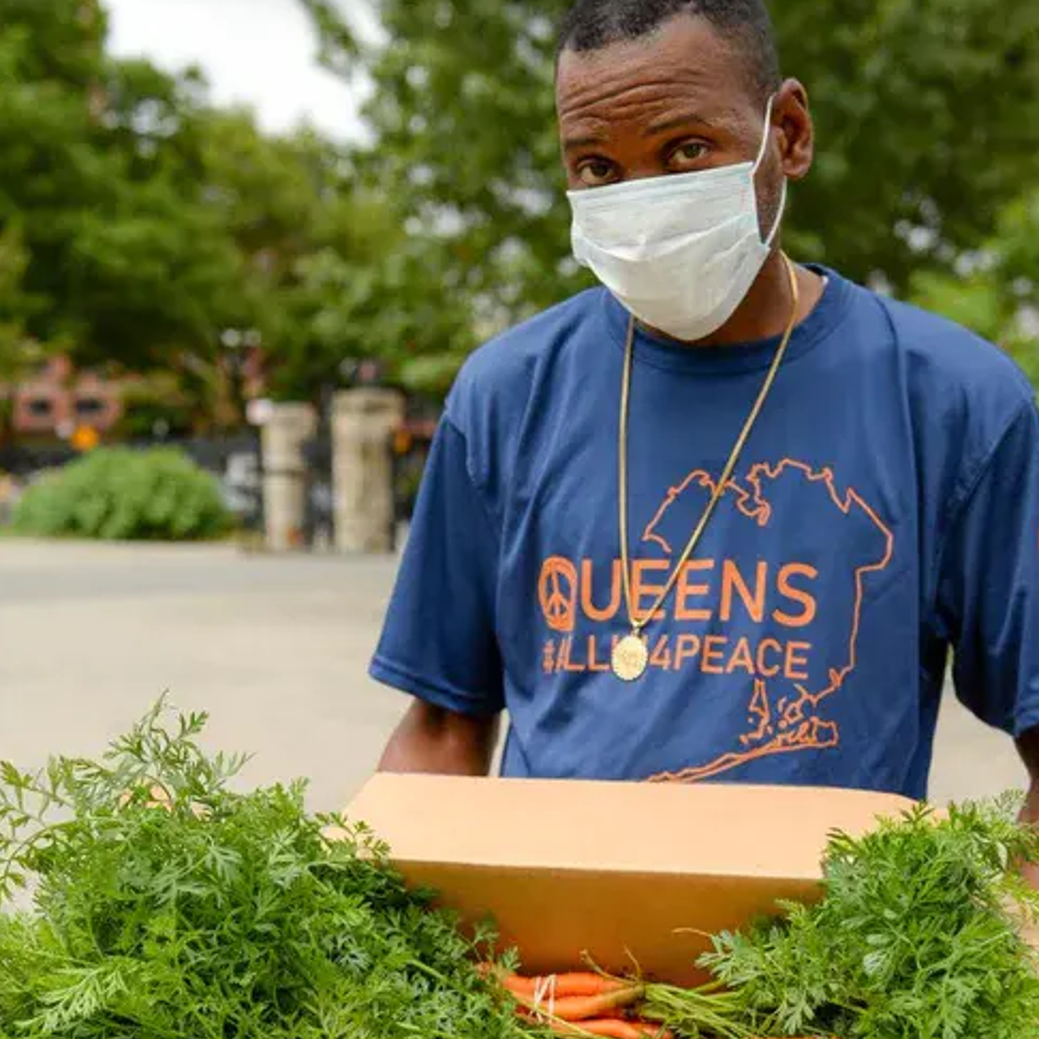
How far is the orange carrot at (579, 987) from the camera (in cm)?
186.7
